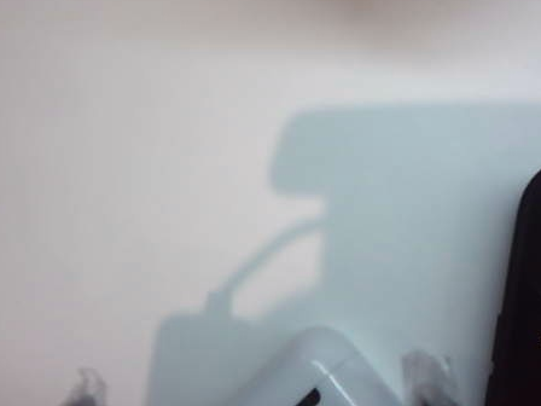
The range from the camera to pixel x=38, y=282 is 7.6 inches.
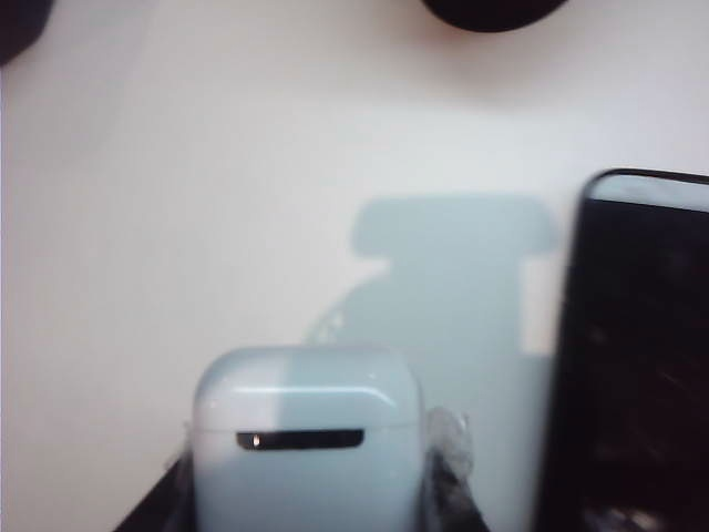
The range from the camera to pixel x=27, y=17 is 12.2 inches.
